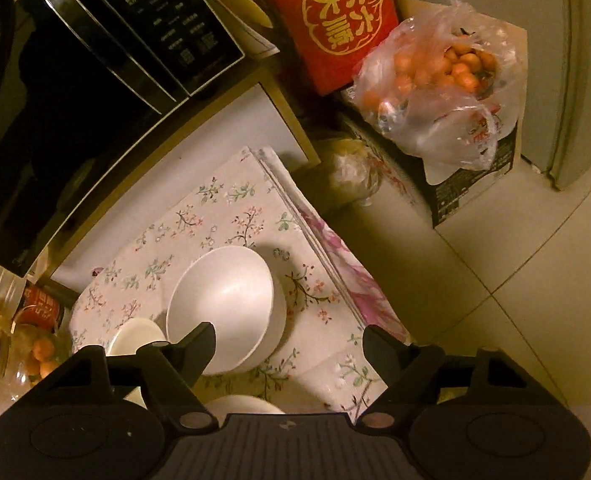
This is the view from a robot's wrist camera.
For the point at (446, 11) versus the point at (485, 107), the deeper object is the point at (446, 11).
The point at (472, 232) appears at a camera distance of 52.4 centimeters.
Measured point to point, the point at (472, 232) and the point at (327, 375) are 45.3 centimeters apart.
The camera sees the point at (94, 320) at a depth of 38.0 centimeters.
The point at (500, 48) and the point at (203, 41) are 38.8 centimeters apart.
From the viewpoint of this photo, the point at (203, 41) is 26.3 centimeters away.
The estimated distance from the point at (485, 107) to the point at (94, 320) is 58.1 centimeters.
